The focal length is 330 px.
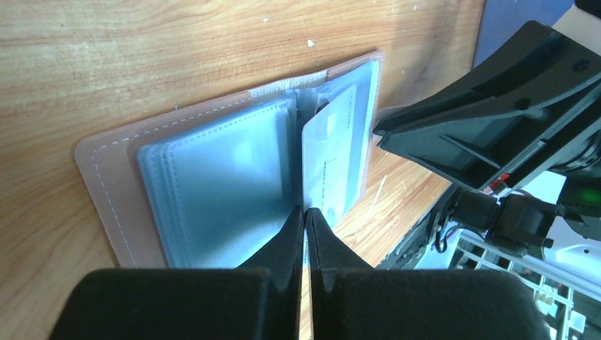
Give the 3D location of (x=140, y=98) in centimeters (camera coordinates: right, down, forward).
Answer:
(-4.6, -2.0, 9.4)

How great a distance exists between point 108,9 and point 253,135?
5.8 cm

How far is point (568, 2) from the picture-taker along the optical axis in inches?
10.34

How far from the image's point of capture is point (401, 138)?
19.4 cm

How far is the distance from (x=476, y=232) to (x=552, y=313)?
5952mm

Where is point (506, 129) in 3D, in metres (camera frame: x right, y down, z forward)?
(0.129, -0.026, 0.198)

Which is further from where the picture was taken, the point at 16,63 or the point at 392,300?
the point at 16,63

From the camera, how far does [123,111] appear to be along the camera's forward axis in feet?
0.301

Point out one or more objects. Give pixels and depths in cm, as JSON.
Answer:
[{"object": "pale credit card", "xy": [334, 147], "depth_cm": 16.1}]

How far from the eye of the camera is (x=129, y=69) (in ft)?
0.291

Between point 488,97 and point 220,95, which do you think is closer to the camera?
point 220,95

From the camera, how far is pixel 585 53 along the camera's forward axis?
171 mm

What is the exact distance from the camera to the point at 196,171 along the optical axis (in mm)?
109

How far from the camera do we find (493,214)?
484 millimetres

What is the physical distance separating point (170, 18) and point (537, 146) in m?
0.212

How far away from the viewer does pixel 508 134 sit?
0.200m

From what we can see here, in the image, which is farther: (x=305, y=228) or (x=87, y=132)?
(x=305, y=228)
